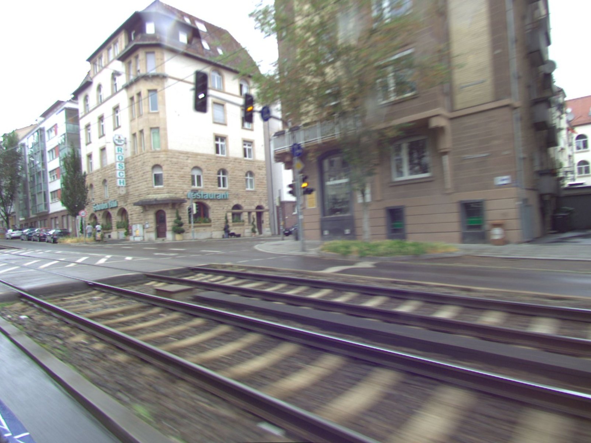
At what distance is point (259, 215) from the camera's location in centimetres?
4115

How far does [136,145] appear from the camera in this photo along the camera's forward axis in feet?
112

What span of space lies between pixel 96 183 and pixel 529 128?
39.7m

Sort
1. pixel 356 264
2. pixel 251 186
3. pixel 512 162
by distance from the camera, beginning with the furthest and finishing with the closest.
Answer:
pixel 251 186 → pixel 512 162 → pixel 356 264

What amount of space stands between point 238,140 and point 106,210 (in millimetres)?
16226

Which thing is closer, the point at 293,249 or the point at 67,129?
the point at 293,249

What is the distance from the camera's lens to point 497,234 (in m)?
13.8

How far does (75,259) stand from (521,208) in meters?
15.7

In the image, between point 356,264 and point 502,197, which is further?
point 502,197

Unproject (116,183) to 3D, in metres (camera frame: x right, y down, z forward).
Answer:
(-18.04, -3.71, 36.48)

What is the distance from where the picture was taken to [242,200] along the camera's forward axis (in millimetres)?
38624

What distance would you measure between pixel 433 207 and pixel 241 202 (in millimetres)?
25925

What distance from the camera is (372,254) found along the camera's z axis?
1204cm

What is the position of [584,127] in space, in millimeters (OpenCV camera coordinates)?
(38837, -12275, 50804)

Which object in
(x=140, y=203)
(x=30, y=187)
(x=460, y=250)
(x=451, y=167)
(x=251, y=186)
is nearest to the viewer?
(x=460, y=250)

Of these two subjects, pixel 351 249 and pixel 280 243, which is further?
pixel 280 243

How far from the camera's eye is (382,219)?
1742cm

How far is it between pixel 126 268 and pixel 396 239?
8527 millimetres

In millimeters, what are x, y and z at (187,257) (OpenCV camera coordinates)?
(-3403, 1098, 11488)

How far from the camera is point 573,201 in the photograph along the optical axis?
2508 cm

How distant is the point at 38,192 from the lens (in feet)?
174

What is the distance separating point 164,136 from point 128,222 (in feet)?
28.0

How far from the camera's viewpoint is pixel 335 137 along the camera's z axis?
61.2ft
